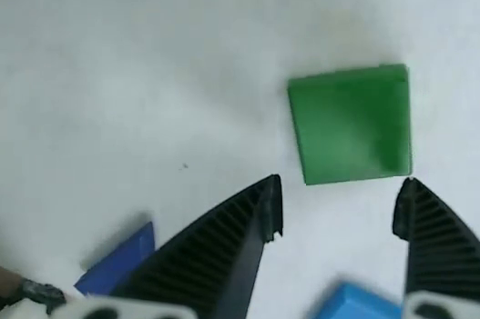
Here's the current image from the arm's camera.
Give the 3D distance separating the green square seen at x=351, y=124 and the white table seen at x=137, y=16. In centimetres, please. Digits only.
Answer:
7.6
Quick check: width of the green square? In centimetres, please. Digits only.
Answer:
3.8
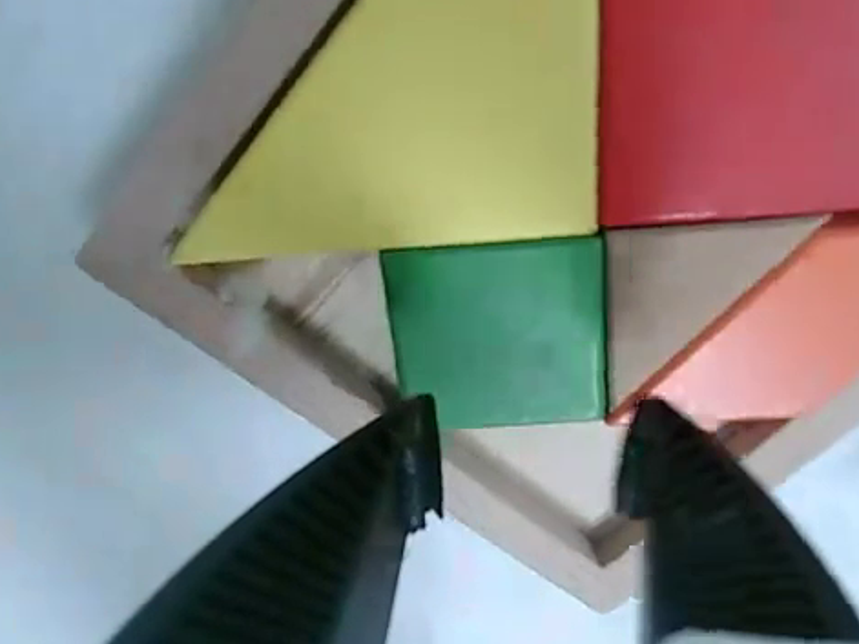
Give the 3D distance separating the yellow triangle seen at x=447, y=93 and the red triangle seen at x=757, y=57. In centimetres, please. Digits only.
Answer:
5.0
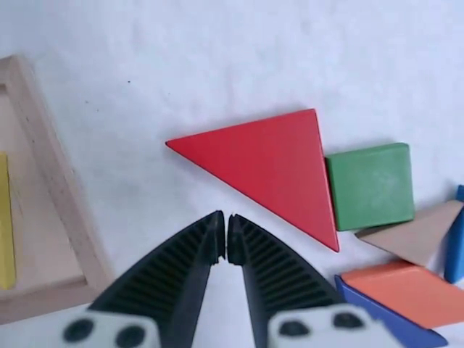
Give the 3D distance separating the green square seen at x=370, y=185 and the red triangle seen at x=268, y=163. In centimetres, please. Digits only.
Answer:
4.9
